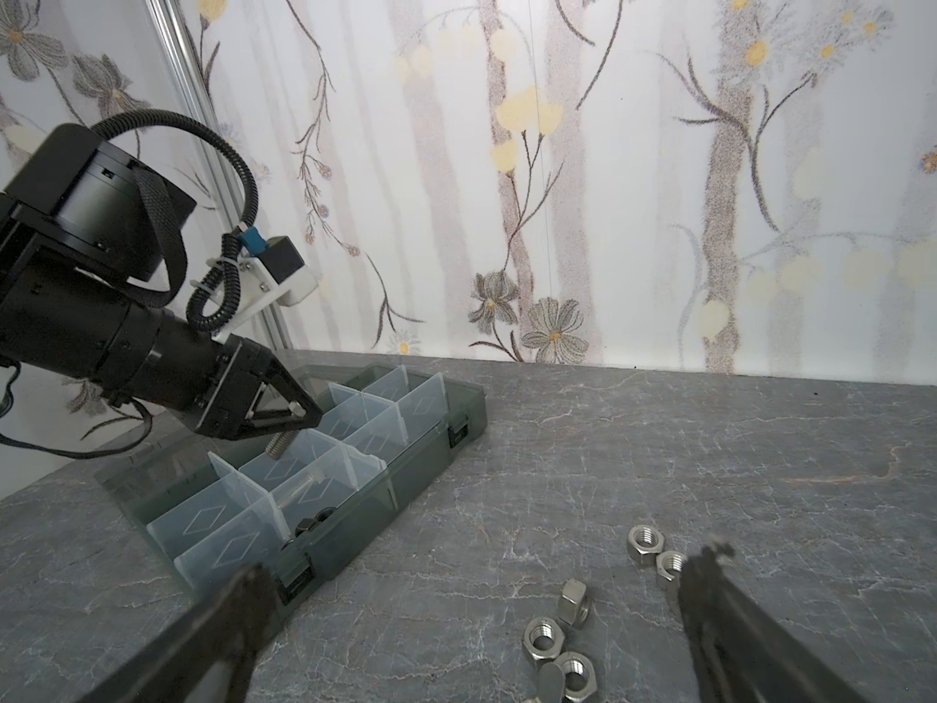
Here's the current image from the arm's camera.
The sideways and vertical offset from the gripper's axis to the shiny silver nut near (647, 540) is 136 mm to the right and 168 mm down.
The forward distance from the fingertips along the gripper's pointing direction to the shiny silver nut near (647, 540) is 158 mm.
